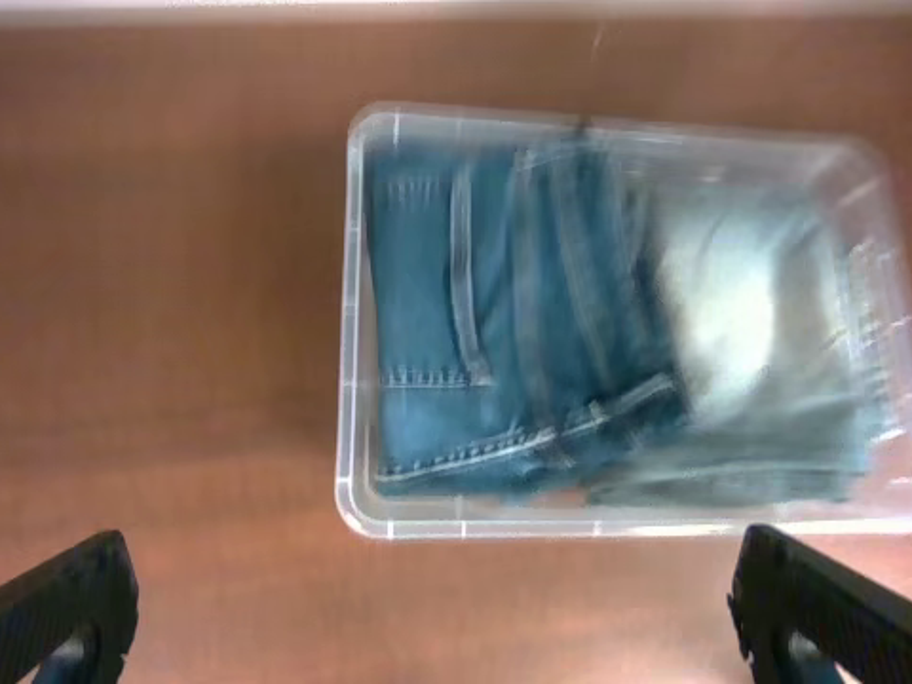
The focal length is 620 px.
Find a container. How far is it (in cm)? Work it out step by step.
Pixel: (829, 164)
Edges: (639, 124), (639, 534)
Size in the image = 534 - 124 = 410 px
Real size: about 28.7 cm
Depth = focal length * real size / size in the image = 620 * 28.7 / 410 = 43.4 cm
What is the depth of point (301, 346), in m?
0.52
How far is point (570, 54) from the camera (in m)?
0.64
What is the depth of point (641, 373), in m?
0.42
